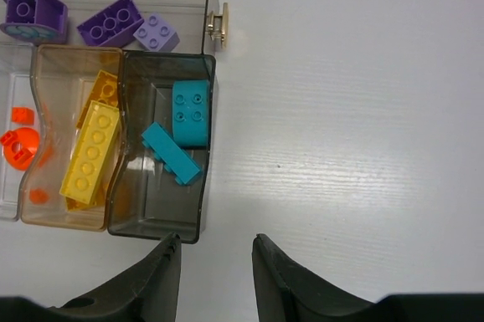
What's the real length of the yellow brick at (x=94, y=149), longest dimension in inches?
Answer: 3.7 inches
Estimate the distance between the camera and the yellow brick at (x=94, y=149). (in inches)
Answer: 12.1 inches
